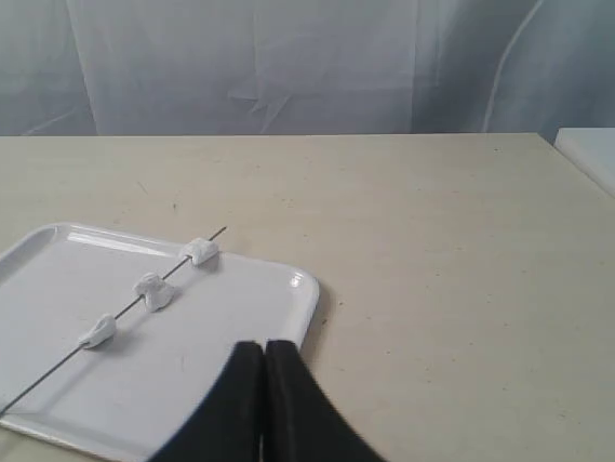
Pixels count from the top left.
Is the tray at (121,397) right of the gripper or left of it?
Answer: Left
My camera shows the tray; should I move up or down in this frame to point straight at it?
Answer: Down
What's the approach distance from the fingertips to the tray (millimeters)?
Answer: Approx. 175 millimeters
